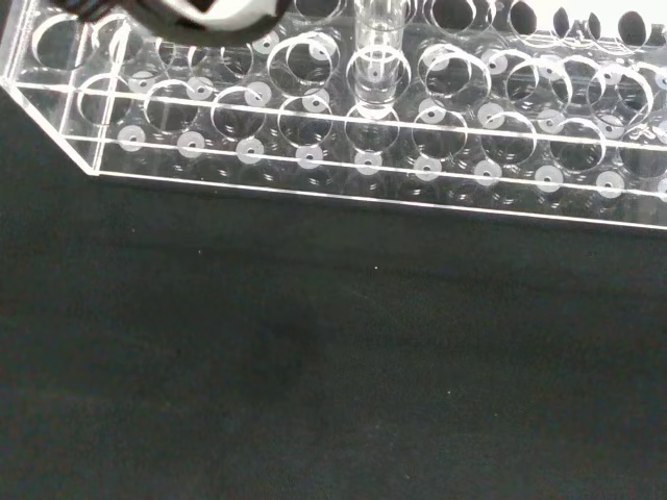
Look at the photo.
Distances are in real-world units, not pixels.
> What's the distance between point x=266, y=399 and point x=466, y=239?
About 10.0 centimeters, straight-line.
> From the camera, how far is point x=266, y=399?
I'd estimate 23.7 centimeters.
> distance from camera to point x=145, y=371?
The camera is 23.9 centimeters from point x=145, y=371.
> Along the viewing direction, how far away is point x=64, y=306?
The depth is 24.5 centimeters.
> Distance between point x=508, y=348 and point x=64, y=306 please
Around 17.0 centimeters, point to point.
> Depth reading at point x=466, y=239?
About 25.3 centimeters from the camera.
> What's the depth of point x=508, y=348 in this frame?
Around 24.2 centimeters.
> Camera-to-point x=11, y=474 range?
That's 22.9 centimeters.
